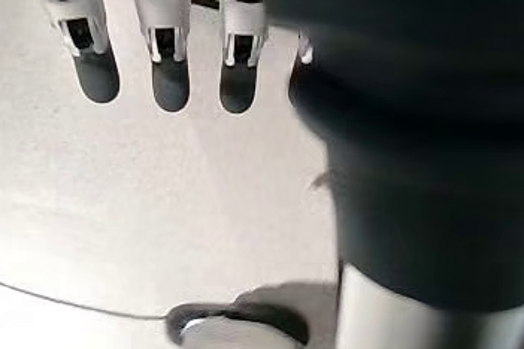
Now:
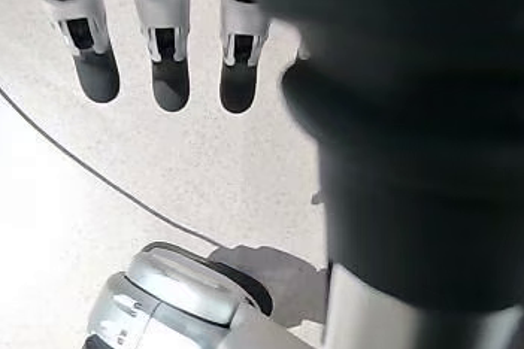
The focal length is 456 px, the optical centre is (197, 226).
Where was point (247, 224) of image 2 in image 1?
[250, 260]
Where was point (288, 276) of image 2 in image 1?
[309, 290]
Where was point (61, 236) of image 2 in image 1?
[87, 343]
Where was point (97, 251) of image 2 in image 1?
[126, 343]
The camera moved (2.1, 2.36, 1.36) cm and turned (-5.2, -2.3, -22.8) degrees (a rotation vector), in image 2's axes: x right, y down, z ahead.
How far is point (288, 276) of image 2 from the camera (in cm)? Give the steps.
Match in image 1: (309, 290)
Lens distortion: small
With the camera's turn undone = (309, 290) rotated by (5.2, 2.3, 22.8) degrees = (301, 291)
Parallax in y = 291 - 276 = 15 px
Pixels from centre = 291 - 226 = 65 px
Depth = (focal length * move down - pixels from centre * move ahead) / parallax = (456 * 2.36 - 65 * 1.36) / 15 = (1076.16 - 88.4) / 15 = 987.76 / 15 = 65.9 cm
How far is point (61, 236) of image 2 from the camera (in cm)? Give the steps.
Match in image 1: (87, 343)
Lens distortion: small
With the camera's turn undone = (87, 343) rotated by (5.2, 2.3, 22.8) degrees = (79, 253)
Parallax in x = 79 - 61 = 18 px
Pixels from centre = 79 - 197 = -118 px
Depth = (focal length * move right - pixels from centre * move ahead) / parallax = (456 * 2.1 - (-118) * 1.36) / 18 = (957.6 - (-160.48)) / 18 = 1118.08 / 18 = 62.1 cm
